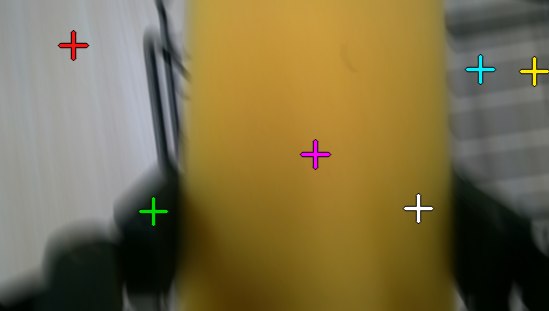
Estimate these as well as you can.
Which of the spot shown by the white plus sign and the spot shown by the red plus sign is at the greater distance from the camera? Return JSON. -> {"estimate": "spot shown by the red plus sign"}
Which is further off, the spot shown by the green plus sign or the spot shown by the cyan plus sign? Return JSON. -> {"estimate": "spot shown by the cyan plus sign"}
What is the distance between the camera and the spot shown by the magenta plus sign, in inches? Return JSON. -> {"estimate_in": 2.7}
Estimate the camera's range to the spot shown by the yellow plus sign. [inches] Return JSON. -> {"estimate_in": 5.8}
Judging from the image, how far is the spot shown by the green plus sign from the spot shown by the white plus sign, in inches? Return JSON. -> {"estimate_in": 2.4}
